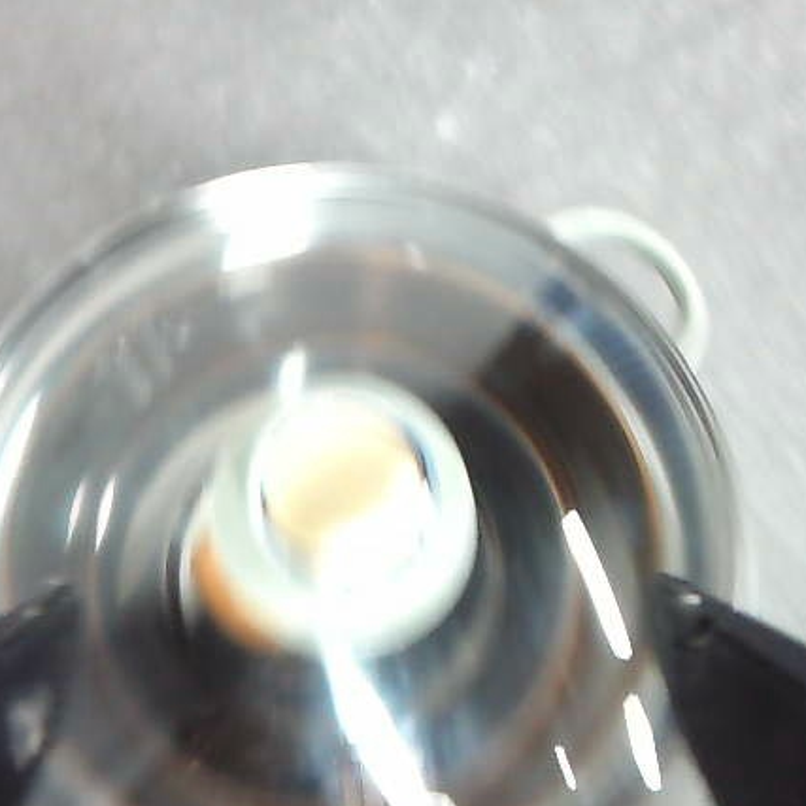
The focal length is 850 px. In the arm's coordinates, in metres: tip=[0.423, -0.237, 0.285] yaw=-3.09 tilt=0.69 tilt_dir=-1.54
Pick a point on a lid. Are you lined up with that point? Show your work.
Lid: pixel (357, 459)
Where the gripper would land if lowered vertically: (359, 702)
Gap right in the picture: about -0.001 m
Gap up in the picture: about 0.050 m
Picture right, in the arm's axes = (cos(yaw), sin(yaw)) = (cos(-3.09), sin(-3.09)) = (-0.999, -0.052)
Picture up, in the arm's axes = (-sin(yaw), cos(yaw)) = (0.052, -0.999)
Move = gap right * picture right + gap up * picture up = -0.001 * (-0.999, -0.052) + 0.050 * (0.052, -0.999) = (0.004, -0.050) m
New position = tip + move = (0.423, -0.237) + (0.004, -0.050) = (0.427, -0.287) m
Distance to move = sqrt(0.004^2 + (-0.050)^2) = 0.050 m
Lined up (within 0.02 m)? 0.050 >= 0.02, so no
